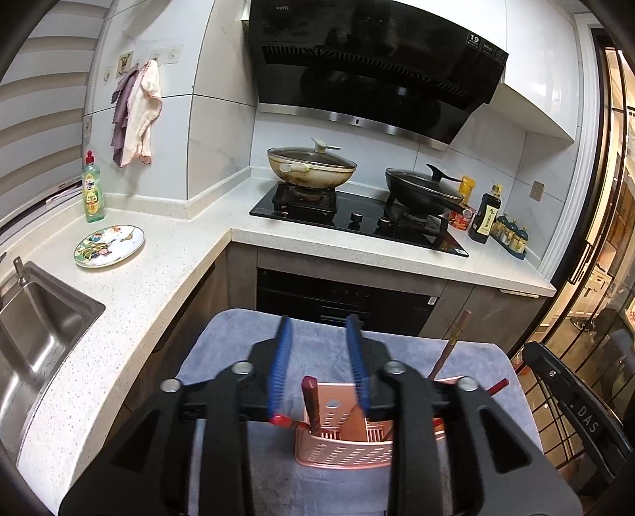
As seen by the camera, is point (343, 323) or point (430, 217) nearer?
point (343, 323)

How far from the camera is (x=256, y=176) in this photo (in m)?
1.12

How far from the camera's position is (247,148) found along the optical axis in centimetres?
101.2

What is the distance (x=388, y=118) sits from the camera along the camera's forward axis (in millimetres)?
890

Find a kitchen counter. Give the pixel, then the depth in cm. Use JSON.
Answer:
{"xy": [166, 270], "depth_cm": 42.4}

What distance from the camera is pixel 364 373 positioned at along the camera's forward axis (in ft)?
0.26

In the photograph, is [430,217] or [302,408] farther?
[430,217]

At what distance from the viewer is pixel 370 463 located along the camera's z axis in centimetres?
22.6

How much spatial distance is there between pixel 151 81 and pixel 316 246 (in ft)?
2.15

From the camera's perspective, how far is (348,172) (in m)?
0.77

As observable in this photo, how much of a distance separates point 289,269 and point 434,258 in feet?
1.44

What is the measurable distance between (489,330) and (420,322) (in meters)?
0.37

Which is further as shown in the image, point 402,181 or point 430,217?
point 430,217

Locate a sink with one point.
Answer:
[35, 318]

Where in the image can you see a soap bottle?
(92, 191)

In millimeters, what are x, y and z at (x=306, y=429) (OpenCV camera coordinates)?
(-9, 130, 152)

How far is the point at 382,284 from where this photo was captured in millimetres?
707

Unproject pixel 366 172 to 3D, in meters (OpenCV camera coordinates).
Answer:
(0.231, -0.404, 1.100)

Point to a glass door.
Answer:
(595, 278)

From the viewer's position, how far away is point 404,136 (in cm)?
94.9

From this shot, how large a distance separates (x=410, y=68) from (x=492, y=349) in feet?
2.88

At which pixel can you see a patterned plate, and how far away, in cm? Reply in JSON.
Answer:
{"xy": [109, 246], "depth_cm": 42.5}

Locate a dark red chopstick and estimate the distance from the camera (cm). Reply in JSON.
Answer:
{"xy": [311, 409], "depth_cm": 12.9}
